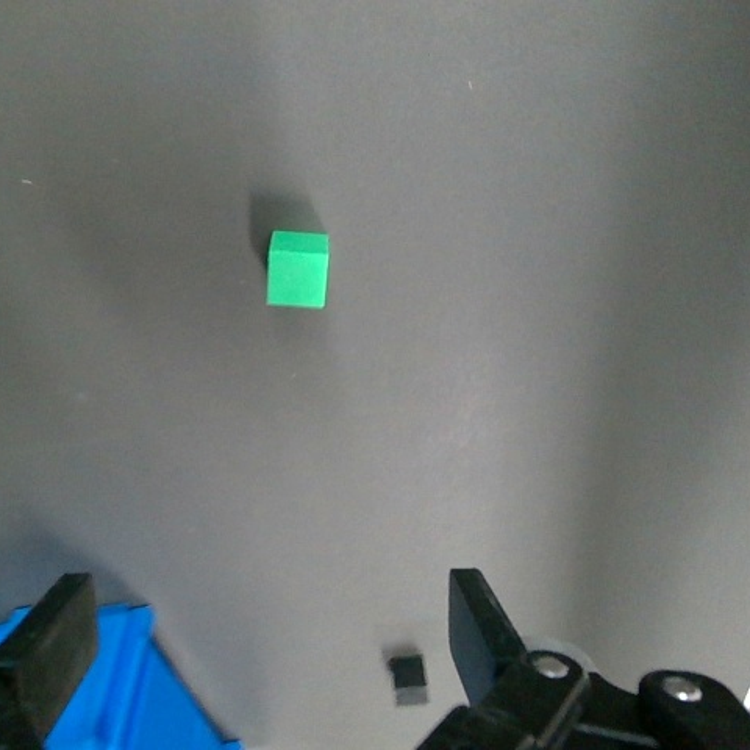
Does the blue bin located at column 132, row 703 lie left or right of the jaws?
Left
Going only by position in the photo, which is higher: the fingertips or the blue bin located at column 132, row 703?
The fingertips
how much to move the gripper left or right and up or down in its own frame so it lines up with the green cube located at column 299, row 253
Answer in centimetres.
0.2cm to the right; 12.0cm up
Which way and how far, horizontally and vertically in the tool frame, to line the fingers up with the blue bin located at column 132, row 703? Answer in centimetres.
14.2cm to the left; 23.7cm down
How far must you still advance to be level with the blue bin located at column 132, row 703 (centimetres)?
32.1cm
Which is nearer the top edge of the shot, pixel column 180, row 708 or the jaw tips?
The jaw tips
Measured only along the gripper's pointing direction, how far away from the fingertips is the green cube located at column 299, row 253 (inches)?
8.2in
